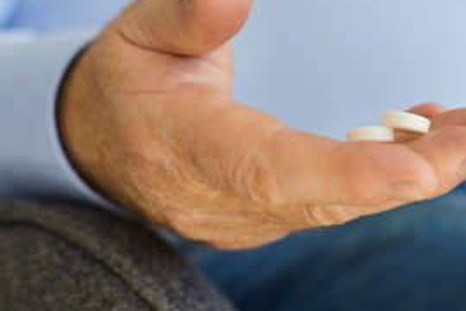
<question>Find the depth of the white pill located at 406,121. [cm] Digits only.</question>
<answer>36.6</answer>
<question>How far into the scene is the point at 163,50, counting from the camera? [cm] Digits only.</question>
<answer>39.1</answer>
<question>Give the depth of the point at 50,92 relative to the camera. [cm] Digits only.</question>
<answer>43.5</answer>
<question>how far apart the white pill located at 406,121 and the point at 163,50
[cm] Digits only.</question>
<answer>7.8</answer>
<question>Please report the distance between the lens and the point at 107,234. [cm] Digits only.</question>
<answer>42.6</answer>
<question>Depth estimate for the point at 149,123, please. [cm] Digits only.</question>
<answer>38.7</answer>
